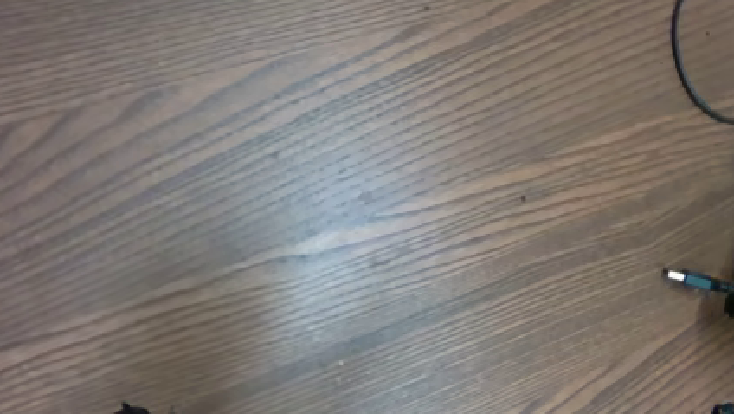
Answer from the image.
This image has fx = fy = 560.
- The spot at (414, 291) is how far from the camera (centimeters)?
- 38 centimeters.
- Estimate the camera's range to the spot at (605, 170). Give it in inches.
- 17 inches.
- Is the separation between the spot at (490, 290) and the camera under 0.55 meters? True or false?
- True.
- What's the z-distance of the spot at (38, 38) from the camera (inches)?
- 15 inches.
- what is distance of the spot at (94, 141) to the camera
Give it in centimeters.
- 37 centimeters.
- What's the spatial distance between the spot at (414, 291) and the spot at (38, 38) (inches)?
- 11 inches.
